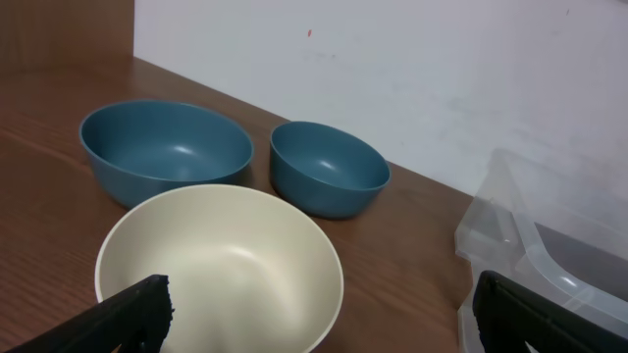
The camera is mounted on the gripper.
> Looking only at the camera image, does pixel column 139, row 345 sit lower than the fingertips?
yes
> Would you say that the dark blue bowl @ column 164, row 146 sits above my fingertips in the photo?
yes
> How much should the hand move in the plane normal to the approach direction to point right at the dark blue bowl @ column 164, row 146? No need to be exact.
left by 8 inches, then down by 3 inches
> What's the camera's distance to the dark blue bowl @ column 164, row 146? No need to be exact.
approximately 16 inches
